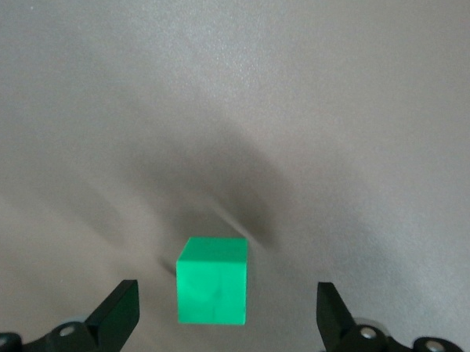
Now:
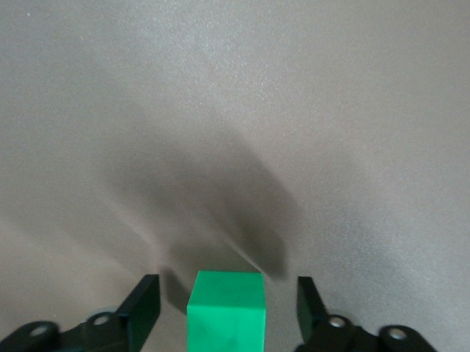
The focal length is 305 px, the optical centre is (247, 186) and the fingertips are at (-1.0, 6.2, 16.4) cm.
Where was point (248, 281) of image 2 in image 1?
[234, 244]
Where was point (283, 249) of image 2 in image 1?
[275, 224]
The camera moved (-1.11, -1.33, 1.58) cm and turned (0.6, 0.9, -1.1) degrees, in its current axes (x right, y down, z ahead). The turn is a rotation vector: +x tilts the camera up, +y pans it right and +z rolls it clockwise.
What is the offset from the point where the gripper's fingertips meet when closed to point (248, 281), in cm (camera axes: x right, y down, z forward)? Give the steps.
In image 1: (234, 244)
Lens distortion: small
Without the rotation = (234, 244) rotated by (-0.6, -0.9, 1.1) degrees = (228, 247)
Disparity in y = 247 − 281 = -34 px
Pixels from centre = 247 − 186 = 61 px
Depth = (focal length × move down − pixels from centre × move ahead) / disparity = (305 × (-1.33) − 61 × 1.58) / (-34) = (-405.65 − 96.38) / (-34) = -502.03 / (-34) = 14.8 cm
Right of the camera = (x − centre x) × depth / focal length = (248 − 247) × 14.8 / 305 = 0.0 cm
Down from the camera = (y − centre y) × depth / focal length = (281 − 186) × 14.8 / 305 = 4.6 cm
From the fingertips = (right, down, depth) − fingertips = (0.0, 4.6, 14.8) − (-1.0, 6.2, 16.4) = (1.0, -1.6, -1.6) cm
Would closing now pinch that exact spot? maybe
